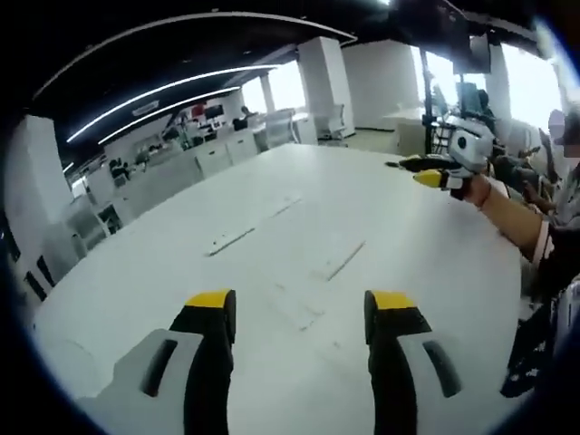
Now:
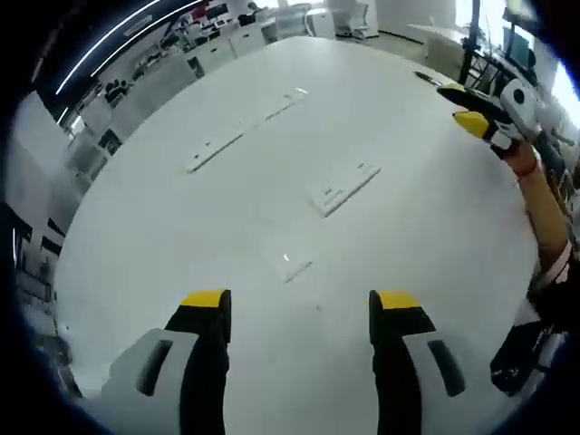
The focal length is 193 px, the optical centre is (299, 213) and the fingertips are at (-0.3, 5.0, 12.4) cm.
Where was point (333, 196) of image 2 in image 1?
[333, 264]
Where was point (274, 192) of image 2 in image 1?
[285, 268]
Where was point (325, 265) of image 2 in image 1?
[333, 314]
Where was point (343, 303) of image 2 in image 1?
[352, 338]
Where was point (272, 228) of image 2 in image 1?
[285, 293]
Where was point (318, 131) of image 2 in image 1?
[315, 223]
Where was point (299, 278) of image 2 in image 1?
[312, 327]
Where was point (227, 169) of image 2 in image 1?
[245, 253]
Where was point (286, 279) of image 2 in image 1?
[300, 328]
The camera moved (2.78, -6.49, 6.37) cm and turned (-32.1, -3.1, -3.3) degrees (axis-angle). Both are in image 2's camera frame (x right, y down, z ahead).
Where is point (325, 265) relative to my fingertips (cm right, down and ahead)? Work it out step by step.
Same point in image 1: (333, 314)
Lens distortion: too large to triangulate
Depth ≈ 21.3 cm
Right of the camera ≈ 3.1 cm
Down from the camera ≈ 5.9 cm
From the fingertips = (right, down, depth) - fingertips = (3.1, 5.9, 21.3) - (-0.3, 5.0, 12.4) = (3.4, 0.9, 8.9) cm
Between the fingers? no
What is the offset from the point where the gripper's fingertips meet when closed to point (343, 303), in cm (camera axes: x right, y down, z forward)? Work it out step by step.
Same point in image 1: (352, 338)
Lens distortion: too large to triangulate
Depth ≈ 19.0 cm
Right of the camera ≈ 4.9 cm
Down from the camera ≈ 9.8 cm
From the fingertips = (right, down, depth) - fingertips = (4.9, 9.8, 19.0) - (-0.3, 5.0, 12.4) = (5.2, 4.8, 6.6) cm
Between the fingers? no
